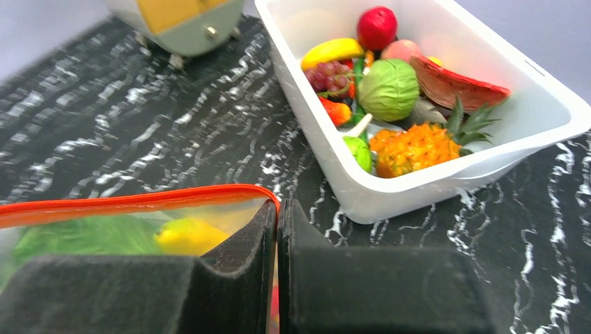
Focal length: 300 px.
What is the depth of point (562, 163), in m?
0.489
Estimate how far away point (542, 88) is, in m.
0.381
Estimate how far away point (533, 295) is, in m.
0.372
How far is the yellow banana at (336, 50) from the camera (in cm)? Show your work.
True span ≈ 11.4 cm
Edges: (302, 58), (359, 45)
Apparent span = √((359 − 302)² + (58 − 45)²) = 58 px
Distance from the camera = focal length × true span ÷ apparent span = 300 × 11.4 ÷ 58 = 59.0 cm
